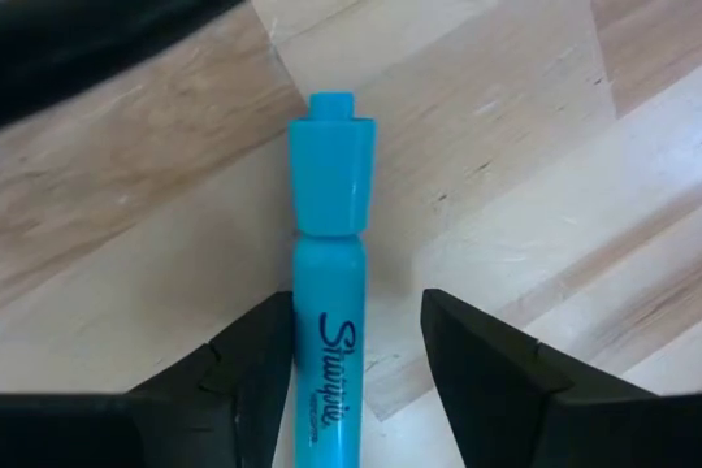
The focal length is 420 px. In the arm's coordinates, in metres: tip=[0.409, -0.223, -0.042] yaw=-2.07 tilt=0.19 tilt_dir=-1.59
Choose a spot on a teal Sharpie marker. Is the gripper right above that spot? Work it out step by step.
Teal Sharpie marker: at (330, 261)
Spot straight below the gripper: (360, 311)
Offset right in the picture ≈ -0.011 m
Offset up in the picture ≈ 0.019 m
Picture right, in the arm's axes = (cos(yaw), sin(yaw)) = (cos(-2.07), sin(-2.07)) = (-0.479, -0.878)
Picture up, in the arm's axes = (-sin(yaw), cos(yaw)) = (0.878, -0.479)
Move = offset right × picture right + offset up × picture up = -0.011 × (-0.479, -0.878) + 0.019 × (0.878, -0.479) = (0.022, 0.001) m
Goal = tip + move = (0.409, -0.223) + (0.022, 0.001) = (0.431, -0.222) m
Distance to move = √(0.022² + 0.001²) = 0.022 m
Lined up (within 0.02 m)? 0.022 ≥ 0.02, so no
